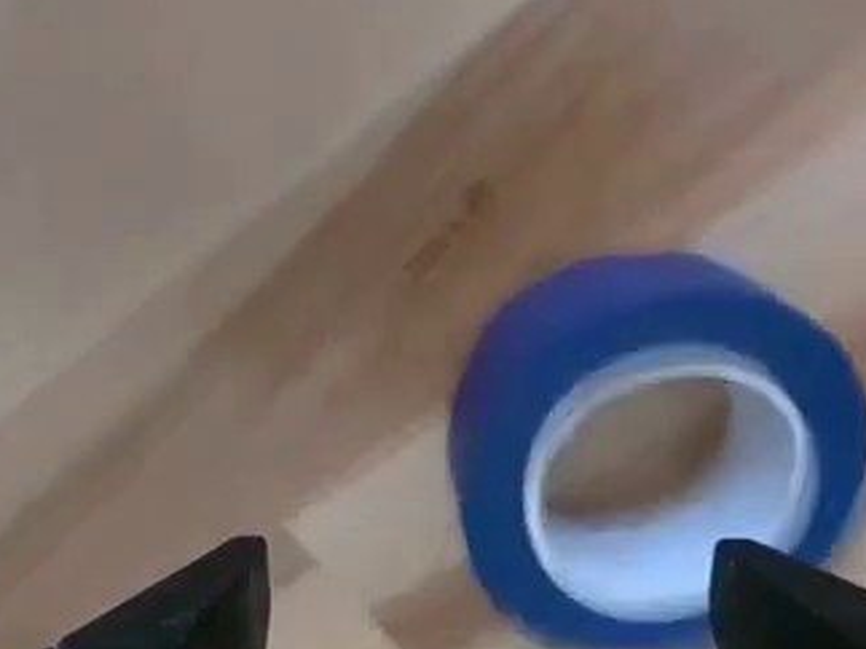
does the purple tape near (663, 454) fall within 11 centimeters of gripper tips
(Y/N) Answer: Y
